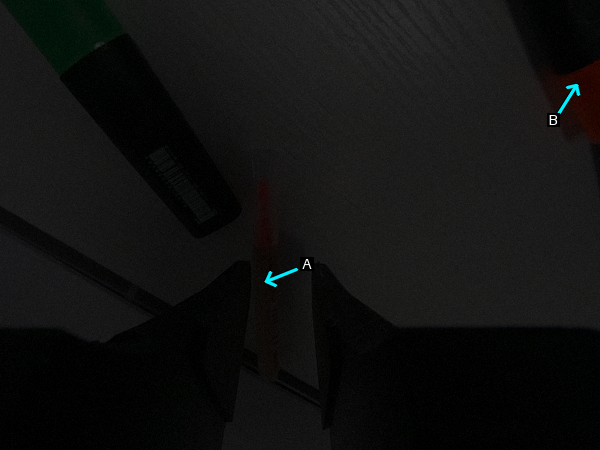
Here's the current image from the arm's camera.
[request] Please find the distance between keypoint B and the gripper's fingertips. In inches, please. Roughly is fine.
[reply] 5 in.
